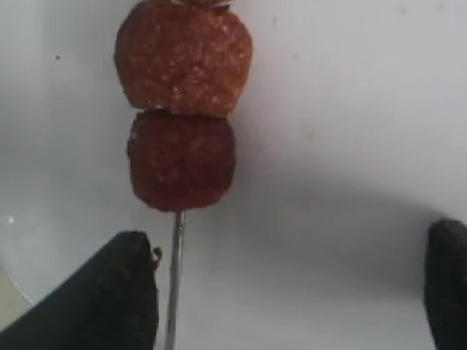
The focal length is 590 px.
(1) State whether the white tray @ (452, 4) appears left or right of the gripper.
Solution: right
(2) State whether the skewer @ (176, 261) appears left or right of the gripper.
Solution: left
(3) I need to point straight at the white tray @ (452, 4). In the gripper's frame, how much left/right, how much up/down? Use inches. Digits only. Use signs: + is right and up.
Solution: 1.2, 2.1
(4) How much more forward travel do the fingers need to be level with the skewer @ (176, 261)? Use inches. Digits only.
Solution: 1.3
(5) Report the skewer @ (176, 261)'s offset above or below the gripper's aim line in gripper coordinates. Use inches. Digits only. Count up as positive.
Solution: -0.8
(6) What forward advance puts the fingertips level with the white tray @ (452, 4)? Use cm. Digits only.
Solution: 1.1
